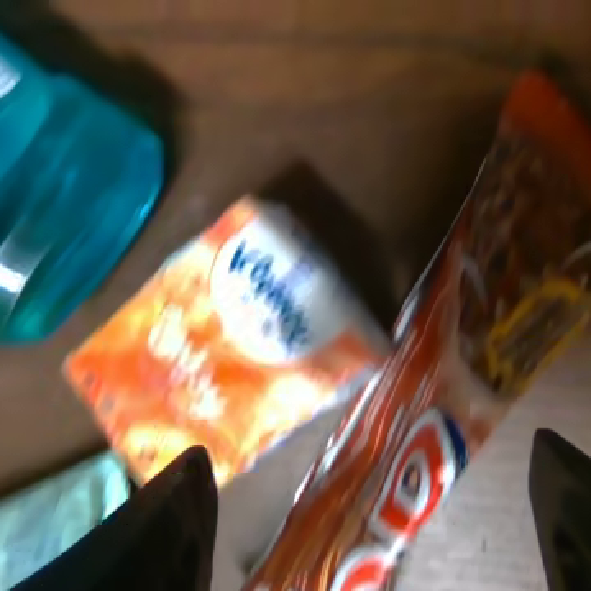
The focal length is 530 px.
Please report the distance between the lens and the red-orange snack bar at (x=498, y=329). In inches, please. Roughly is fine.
4 in
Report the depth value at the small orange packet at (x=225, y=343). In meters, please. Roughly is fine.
0.13 m
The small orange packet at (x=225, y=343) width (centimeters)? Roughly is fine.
5 cm
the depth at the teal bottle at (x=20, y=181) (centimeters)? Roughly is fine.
13 cm
